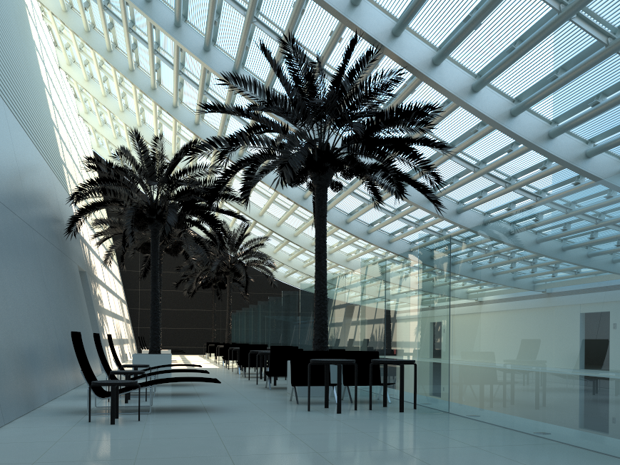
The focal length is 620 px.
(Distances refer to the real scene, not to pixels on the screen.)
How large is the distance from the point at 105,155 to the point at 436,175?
107 ft

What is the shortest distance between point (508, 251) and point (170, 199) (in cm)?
1255

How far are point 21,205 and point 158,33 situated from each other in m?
10.2

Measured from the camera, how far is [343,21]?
503 inches

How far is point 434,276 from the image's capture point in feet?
30.0

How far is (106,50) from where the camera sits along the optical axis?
23870mm

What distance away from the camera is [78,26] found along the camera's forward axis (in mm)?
23797

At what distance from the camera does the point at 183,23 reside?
1828 centimetres

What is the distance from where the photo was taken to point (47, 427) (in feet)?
23.5

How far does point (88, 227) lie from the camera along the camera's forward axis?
987 inches

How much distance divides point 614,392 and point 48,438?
569 centimetres

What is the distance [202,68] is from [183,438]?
587 inches

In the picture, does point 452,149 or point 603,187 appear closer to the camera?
point 603,187

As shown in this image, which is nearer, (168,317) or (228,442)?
(228,442)

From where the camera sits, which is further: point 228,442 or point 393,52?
point 393,52

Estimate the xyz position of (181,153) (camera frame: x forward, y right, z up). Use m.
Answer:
(16.46, -3.25, 1.94)

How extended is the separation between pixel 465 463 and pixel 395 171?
695cm

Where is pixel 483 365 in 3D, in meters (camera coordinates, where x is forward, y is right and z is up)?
(8.00, 2.29, -1.74)

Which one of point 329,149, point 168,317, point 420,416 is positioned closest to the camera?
point 420,416

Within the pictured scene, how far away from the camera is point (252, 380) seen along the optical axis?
1579cm

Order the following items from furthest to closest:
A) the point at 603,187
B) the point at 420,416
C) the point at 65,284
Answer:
the point at 65,284 > the point at 420,416 > the point at 603,187

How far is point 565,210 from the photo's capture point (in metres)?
6.62

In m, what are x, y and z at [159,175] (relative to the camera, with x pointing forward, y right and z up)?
(17.12, -3.98, 1.45)
